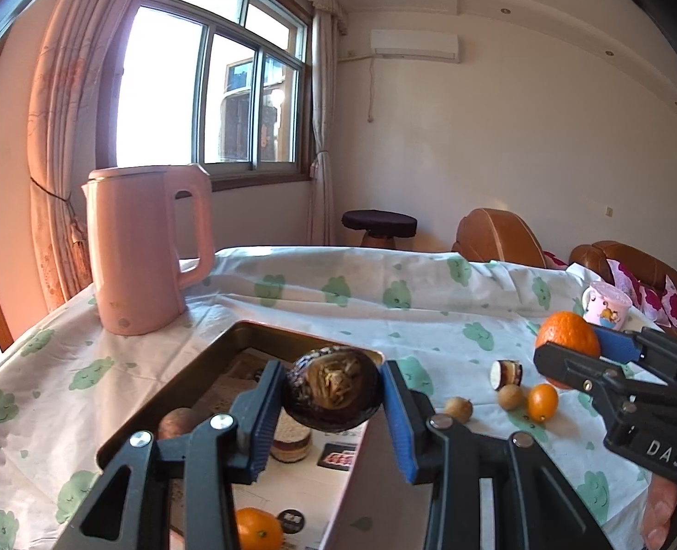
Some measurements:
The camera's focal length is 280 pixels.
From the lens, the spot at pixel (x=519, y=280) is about forty-three centimetres away.
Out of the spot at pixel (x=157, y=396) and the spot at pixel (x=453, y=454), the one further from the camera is the spot at pixel (x=157, y=396).
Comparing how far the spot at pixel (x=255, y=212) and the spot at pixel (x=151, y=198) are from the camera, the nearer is the spot at pixel (x=151, y=198).
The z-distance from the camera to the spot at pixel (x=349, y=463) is seventeen centimetres.
